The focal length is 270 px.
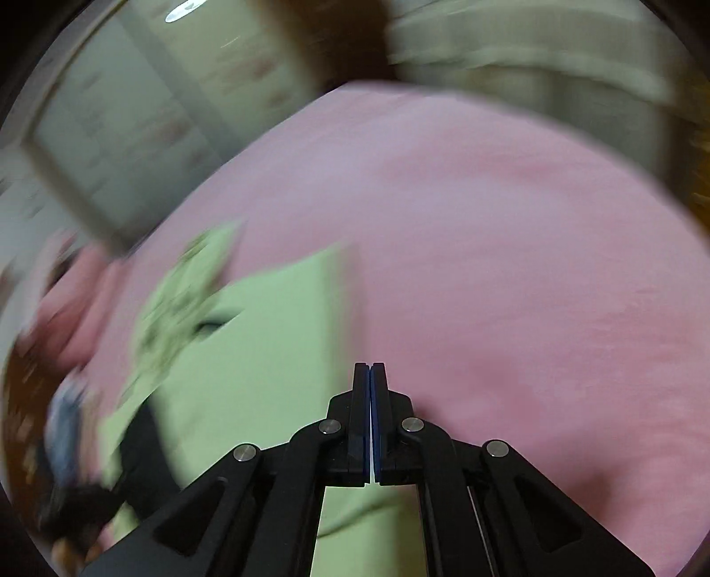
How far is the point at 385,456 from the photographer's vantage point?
0.07 meters

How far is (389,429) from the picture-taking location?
0.07 m

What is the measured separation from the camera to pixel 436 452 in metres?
0.06

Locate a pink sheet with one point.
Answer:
(510, 243)

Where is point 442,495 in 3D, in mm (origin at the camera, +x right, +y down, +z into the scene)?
(19, 44, 46)

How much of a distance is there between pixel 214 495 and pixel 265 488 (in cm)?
1.5

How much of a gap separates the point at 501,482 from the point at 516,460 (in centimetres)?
1.0

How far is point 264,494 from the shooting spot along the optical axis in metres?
0.06

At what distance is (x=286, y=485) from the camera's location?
0.05 m

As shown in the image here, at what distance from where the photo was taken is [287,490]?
49 mm

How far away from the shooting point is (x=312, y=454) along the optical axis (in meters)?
0.06

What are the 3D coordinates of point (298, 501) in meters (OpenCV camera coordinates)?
(-0.012, 0.044, 0.045)

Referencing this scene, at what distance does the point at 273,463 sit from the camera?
6.2 cm
